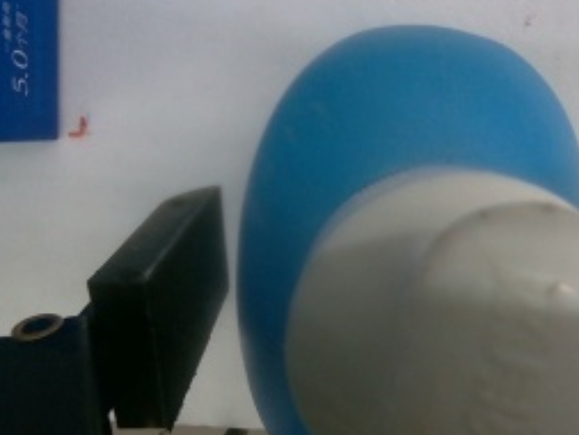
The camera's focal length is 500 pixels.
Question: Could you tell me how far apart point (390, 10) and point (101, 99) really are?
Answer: Best guess: 13.5 centimetres.

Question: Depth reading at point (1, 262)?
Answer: Roughly 24.9 centimetres from the viewpoint.

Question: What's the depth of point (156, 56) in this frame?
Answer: I'd say 22.5 centimetres.

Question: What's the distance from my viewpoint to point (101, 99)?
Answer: Point (101, 99) sits about 23.1 centimetres away.

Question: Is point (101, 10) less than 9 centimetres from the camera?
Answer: no

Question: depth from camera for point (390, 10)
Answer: About 21.3 centimetres.

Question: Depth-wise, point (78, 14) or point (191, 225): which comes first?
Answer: Point (191, 225), I think.

